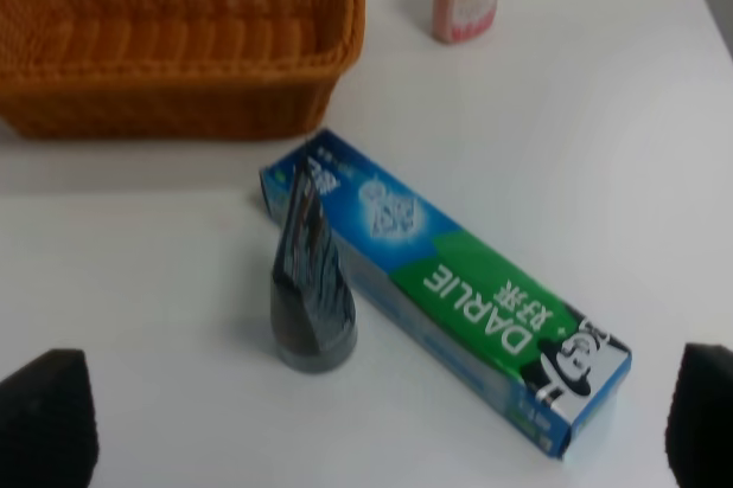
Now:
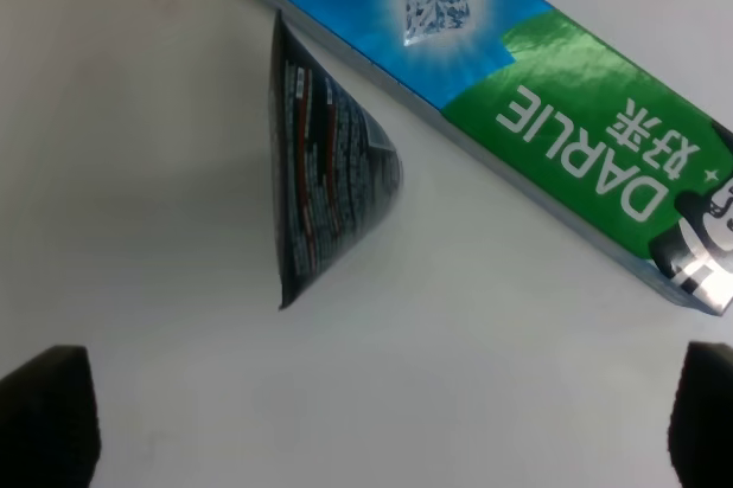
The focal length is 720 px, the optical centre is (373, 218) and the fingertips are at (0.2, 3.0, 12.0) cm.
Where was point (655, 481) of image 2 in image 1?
out of view
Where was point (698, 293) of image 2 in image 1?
[553, 407]
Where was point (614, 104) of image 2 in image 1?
[499, 282]
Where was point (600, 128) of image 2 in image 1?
[489, 294]
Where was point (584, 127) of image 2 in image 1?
[479, 292]
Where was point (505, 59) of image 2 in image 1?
[433, 250]
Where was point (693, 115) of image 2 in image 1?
[549, 294]
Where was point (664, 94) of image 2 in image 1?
[530, 279]
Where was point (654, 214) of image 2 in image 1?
[523, 350]
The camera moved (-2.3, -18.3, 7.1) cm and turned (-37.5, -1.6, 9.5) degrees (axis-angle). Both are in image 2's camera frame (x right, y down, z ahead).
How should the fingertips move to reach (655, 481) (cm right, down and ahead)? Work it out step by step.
Match in image 1: out of view, so can't triangulate
Depth: about 30.1 cm
Right of the camera: about 11.6 cm
Down from the camera: about 10.9 cm
From the fingertips = (right, down, depth) - fingertips = (11.6, 10.9, 30.1) - (0.2, 3.0, 12.0) = (11.4, 7.9, 18.1) cm
If I closed now, would that point be between the fingertips? no
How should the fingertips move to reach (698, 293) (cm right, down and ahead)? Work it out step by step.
Match in image 1: (553, 407)
Lens distortion: small
Without the rotation = (553, 407) rotated by (37.5, 1.6, -9.5) degrees = (576, -121)
Shift in y = -121 - 293 = -414 px
Pixels from centre = -121 - 218 = -339 px
Depth = (focal length * move down - pixels from centre * move ahead) / shift = (720 * (-18.3) - (-339) * 7.1) / (-414) = (-13176 - (-2406.9)) / (-414) = -10769.1 / (-414) = 26.0 cm
Right of the camera: about 11.6 cm
Down from the camera: about 2.7 cm
From the fingertips = (right, down, depth) - fingertips = (11.6, 2.7, 26.0) - (0.2, 3.0, 12.0) = (11.4, -0.3, 14.0) cm
If I closed now, would that point be between the fingertips? no
